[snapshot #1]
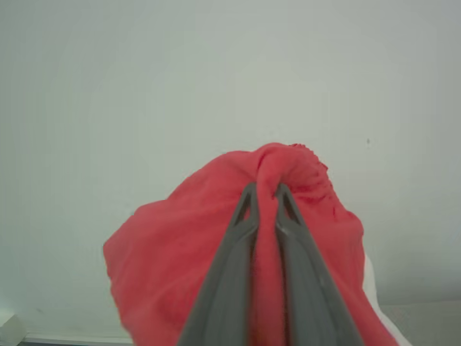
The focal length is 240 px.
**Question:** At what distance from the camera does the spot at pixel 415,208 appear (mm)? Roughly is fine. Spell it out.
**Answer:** four hundred fourteen millimetres

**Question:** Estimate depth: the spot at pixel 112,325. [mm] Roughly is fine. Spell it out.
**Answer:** six hundred twenty-two millimetres

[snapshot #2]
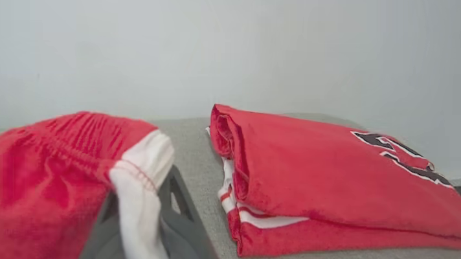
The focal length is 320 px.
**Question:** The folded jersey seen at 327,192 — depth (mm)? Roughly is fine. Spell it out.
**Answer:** two hundred fifty-four millimetres

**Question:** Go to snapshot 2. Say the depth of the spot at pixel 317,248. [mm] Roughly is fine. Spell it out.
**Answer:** two hundred twenty-nine millimetres

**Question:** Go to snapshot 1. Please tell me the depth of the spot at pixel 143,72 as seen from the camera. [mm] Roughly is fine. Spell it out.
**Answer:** four hundred twenty-four millimetres

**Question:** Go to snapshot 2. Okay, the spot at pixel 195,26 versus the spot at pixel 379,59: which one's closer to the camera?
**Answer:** the spot at pixel 195,26

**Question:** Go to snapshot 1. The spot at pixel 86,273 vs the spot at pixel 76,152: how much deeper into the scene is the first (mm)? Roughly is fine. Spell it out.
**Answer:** eighty-eight millimetres

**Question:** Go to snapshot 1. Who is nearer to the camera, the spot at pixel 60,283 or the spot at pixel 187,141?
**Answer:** the spot at pixel 187,141

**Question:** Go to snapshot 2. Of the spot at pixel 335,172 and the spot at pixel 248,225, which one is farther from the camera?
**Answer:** the spot at pixel 335,172

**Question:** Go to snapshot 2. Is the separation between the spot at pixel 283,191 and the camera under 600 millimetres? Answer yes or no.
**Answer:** yes

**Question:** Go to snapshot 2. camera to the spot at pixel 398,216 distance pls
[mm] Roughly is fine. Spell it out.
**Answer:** two hundred fifty millimetres

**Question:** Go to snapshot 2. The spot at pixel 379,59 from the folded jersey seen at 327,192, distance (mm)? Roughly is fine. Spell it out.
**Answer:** four hundred sixty-nine millimetres

